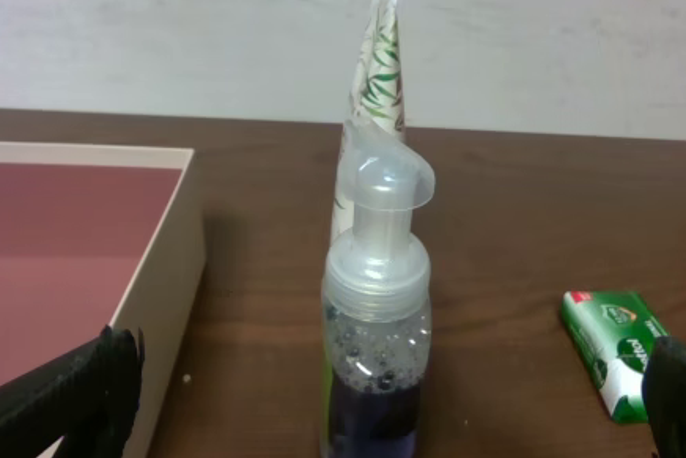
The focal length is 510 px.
- Could you tell me how far to the left or right the green packet is from the fingers? Round it.
- 14 centimetres to the right
- Along the line the hand is pointing, how far ahead of the fingertips does the green packet lie? Round it.
- approximately 19 centimetres
- How far off are the gripper fingertips from the bottle? Round it.
- approximately 9 centimetres
